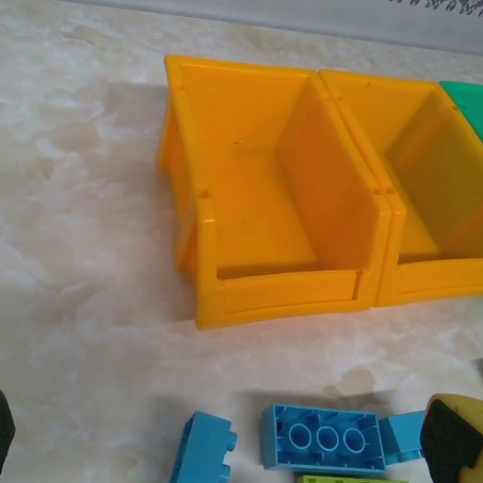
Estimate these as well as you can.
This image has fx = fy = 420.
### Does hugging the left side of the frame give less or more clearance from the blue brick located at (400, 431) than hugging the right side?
more

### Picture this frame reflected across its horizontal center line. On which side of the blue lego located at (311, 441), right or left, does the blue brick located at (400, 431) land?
right

